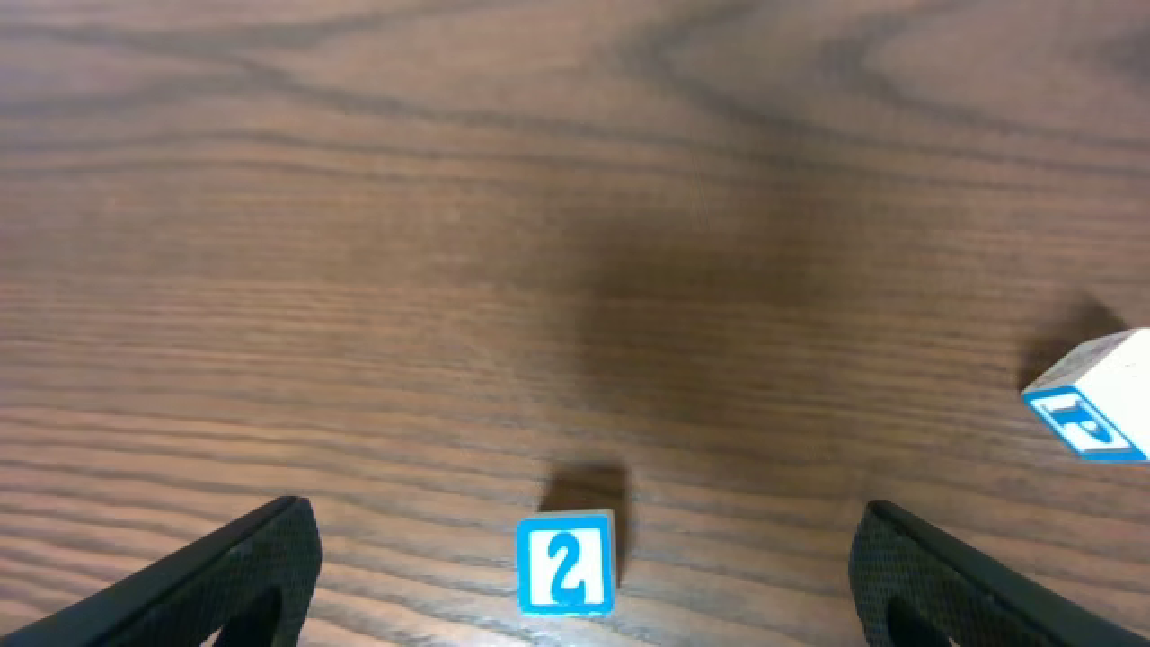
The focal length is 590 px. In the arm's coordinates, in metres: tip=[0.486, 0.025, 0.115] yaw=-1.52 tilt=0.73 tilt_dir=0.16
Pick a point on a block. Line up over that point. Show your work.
Block: pixel (565, 540)
Going straight down, the gripper lands at: (608, 507)
Offset right in the picture ~ -0.013 m
Offset up in the picture ~ -0.009 m
Picture right, in the arm's axes = (cos(yaw), sin(yaw)) = (cos(-1.52), sin(-1.52)) = (0.051, -0.999)
Picture up, in the arm's axes = (-sin(yaw), cos(yaw)) = (0.999, 0.051)
Move = offset right * picture right + offset up * picture up = -0.013 * (0.051, -0.999) + (-0.009) * (0.999, 0.051) = (-0.010, 0.013) m
Goal = tip + move = (0.486, 0.025) + (-0.010, 0.013) = (0.476, 0.038) m
Length of the move = sqrt((-0.010)**2 + 0.013**2) = 0.016 m
Lined up before moving (within 0.02 m)? 0.016 < 0.02, so yes
